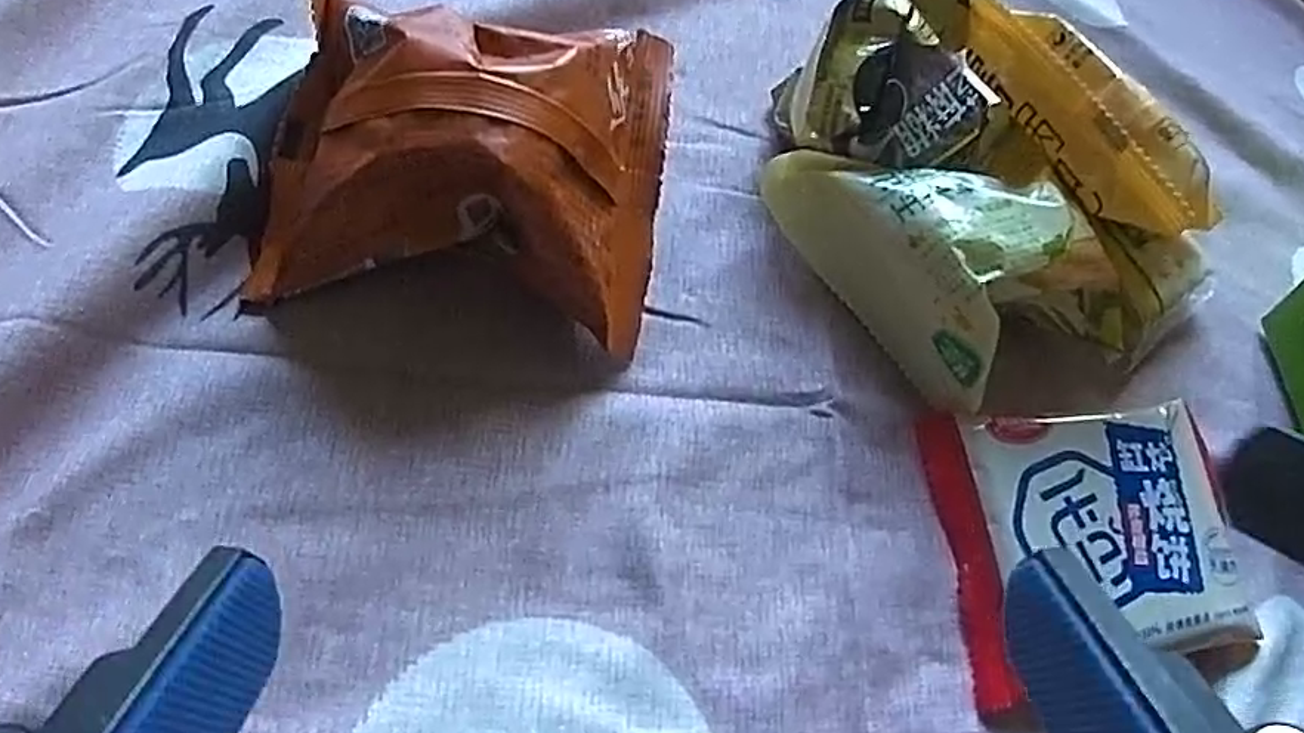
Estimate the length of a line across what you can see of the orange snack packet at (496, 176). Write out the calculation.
Real span ≈ 8.8 cm
Endpoints: (276, 138), (655, 204)
Span in the image = √((655 − 276)² + (204 − 138)²) = 385 px
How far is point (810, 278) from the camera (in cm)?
22.9
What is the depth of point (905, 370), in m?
0.216
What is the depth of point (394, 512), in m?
0.167
